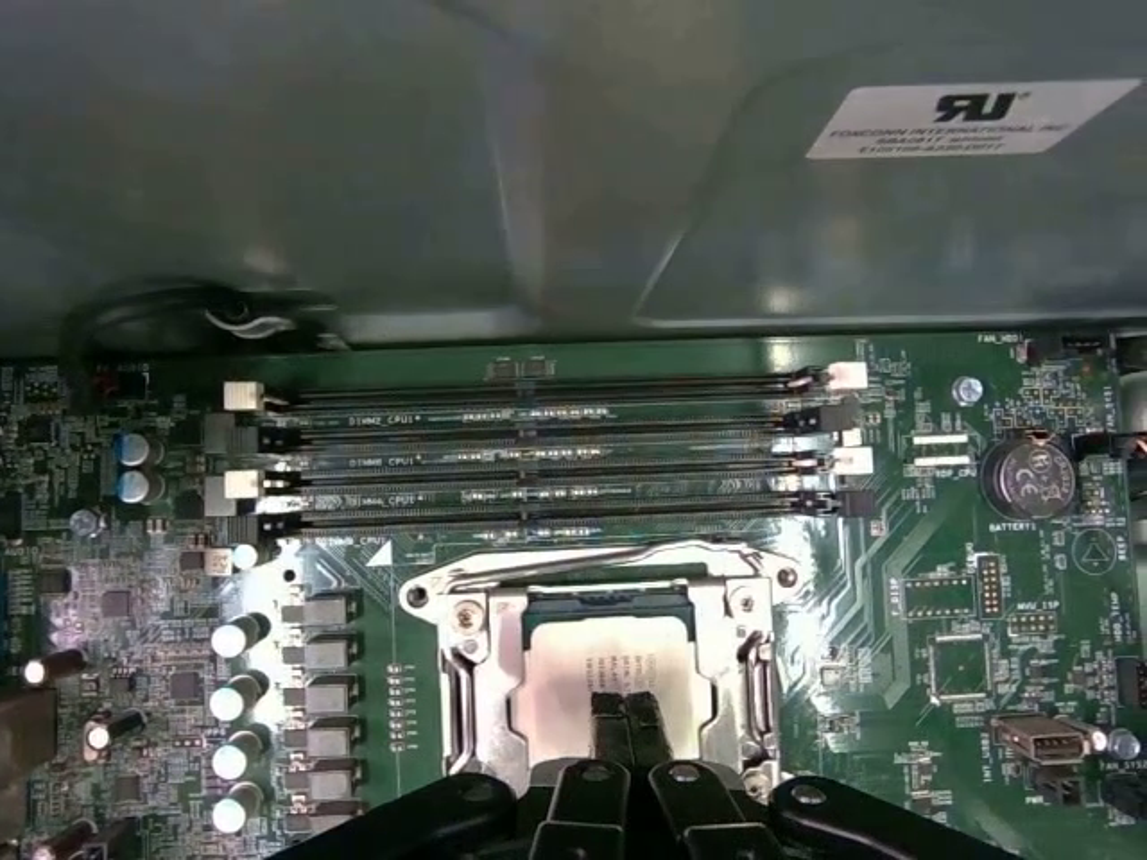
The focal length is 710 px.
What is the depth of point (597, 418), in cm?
18.1
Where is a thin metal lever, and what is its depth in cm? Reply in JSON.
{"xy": [554, 565], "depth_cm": 17.6}
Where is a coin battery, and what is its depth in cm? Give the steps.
Position in the image: (1034, 475)
Opposite edges: (981, 480), (1076, 480)
Size in pixels = 1076 - 981 = 95 px
Actual size: about 2.3 cm
Depth = focal length * actual size / size in pixels = 710 * 2.3 / 95 = 17.2 cm
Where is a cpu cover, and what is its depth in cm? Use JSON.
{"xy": [486, 688], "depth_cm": 17.2}
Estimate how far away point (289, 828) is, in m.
0.172
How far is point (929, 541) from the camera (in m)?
0.185
